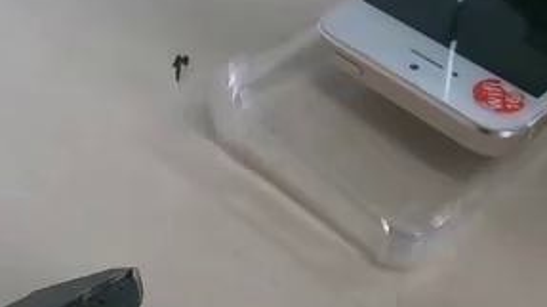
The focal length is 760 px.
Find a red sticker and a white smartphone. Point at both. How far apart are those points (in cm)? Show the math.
Red sticker: pixel (490, 94), depth ≈ 15.7 cm
White smartphone: pixel (477, 37), depth ≈ 16.9 cm
Offset in the image plane ≈ 1.6 cm
Depth offset = 16.9 - 15.7 = 1.2 cm
Distance = sqrt(offset in the image plane^2 + depth offset^2) = sqrt(1.6^2 + 1.2^2) = 2.0 cm
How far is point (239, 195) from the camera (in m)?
0.158
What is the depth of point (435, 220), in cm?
15.7
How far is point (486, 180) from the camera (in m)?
0.165
